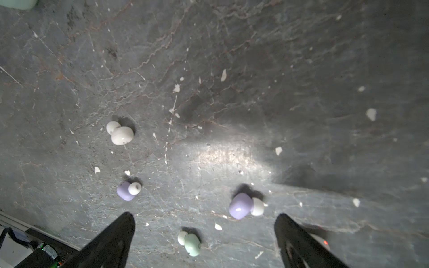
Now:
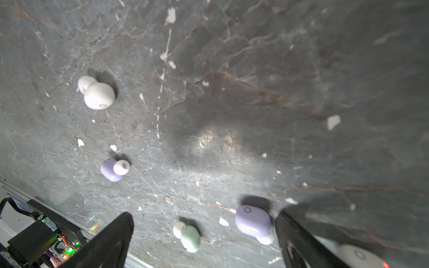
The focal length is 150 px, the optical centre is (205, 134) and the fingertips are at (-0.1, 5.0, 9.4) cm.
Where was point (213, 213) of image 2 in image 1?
[210, 220]
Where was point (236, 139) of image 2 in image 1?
[222, 163]
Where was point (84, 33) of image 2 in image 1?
[112, 93]
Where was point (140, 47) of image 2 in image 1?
[155, 104]
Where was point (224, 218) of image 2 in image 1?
[218, 223]
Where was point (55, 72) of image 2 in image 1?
[83, 116]
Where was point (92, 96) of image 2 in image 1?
[118, 136]
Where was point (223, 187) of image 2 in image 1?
[216, 198]
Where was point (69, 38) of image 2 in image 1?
[100, 95]
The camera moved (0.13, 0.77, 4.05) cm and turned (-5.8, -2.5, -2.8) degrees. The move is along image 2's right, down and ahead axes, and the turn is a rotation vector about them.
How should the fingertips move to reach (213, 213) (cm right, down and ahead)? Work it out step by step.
Same point in image 1: (210, 220)
Lens distortion: small, but non-square pixels can throw off triangulation
Depth ≈ 11.9 cm
Right of the camera ≈ 0.6 cm
Down from the camera ≈ 5.8 cm
From the fingertips = (right, down, depth) − fingertips = (0.6, 5.8, 11.9) − (-0.1, 5.0, 9.4) = (0.7, 0.8, 2.5) cm
Would the fingertips close on that exact spot? no
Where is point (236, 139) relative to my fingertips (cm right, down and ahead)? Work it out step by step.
Same point in image 1: (222, 163)
Lens distortion: small, but non-square pixels can throw off triangulation
Depth ≈ 8.5 cm
Right of the camera = (x − centre x) × depth ÷ focal length = (236 − 205) × 8.5 ÷ 150 = 1.8 cm
Down from the camera = (y − centre y) × depth ÷ focal length = (139 − 134) × 8.5 ÷ 150 = 0.3 cm
From the fingertips = (right, down, depth) − fingertips = (1.8, 0.3, 8.5) − (-0.1, 5.0, 9.4) = (1.9, -4.7, -0.9) cm
Would the fingertips close on that exact spot? no
